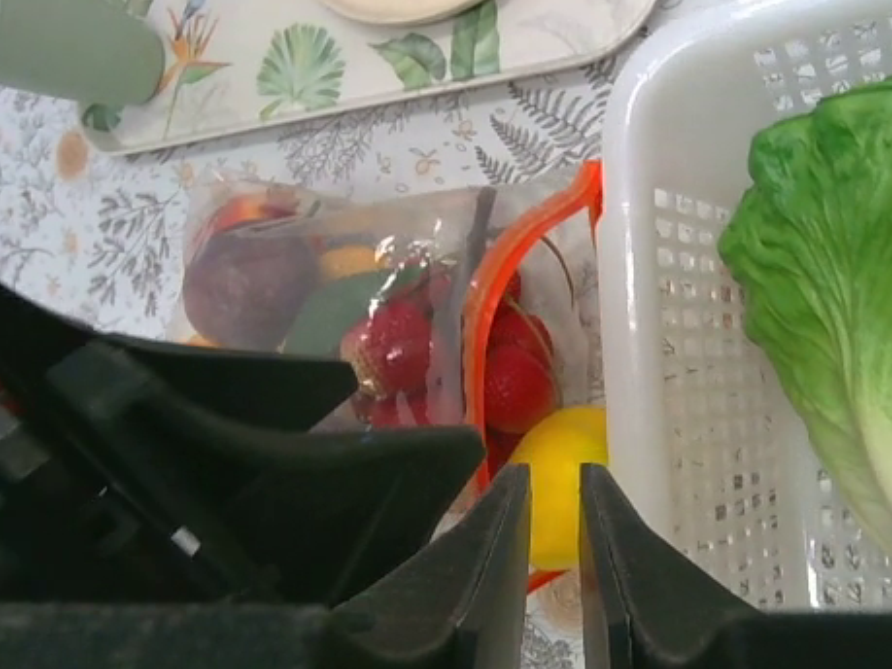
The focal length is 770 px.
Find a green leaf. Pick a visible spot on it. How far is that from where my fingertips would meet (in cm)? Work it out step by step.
Where the fingertips would meet: at (553, 484), depth ≈ 14.9 cm
Green leaf: at (475, 35), depth ≈ 40.1 cm
Forward = object depth - fingertip depth = 40.1 - 14.9 = 25.2 cm
Right of the fingertips ≈ -4.4 cm
Down from the fingertips ≈ -20.4 cm
Straight-line distance = √(forward² + right² + down²) = √(25.2² + (-4.4)² + (-20.4)²) = 32.7 cm
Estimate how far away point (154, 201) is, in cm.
53.1
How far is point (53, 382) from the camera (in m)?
0.127
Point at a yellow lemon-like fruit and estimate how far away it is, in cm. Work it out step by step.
Pixel: (570, 440)
Opposite edges: (558, 411), (558, 568)
Span in the image = 568 - 411 = 157 px
Physical span ≈ 6.3 cm
Depth = focal length · physical span / span in the image = 770 · 6.3 / 157 = 30.9 cm
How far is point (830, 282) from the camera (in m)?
0.232
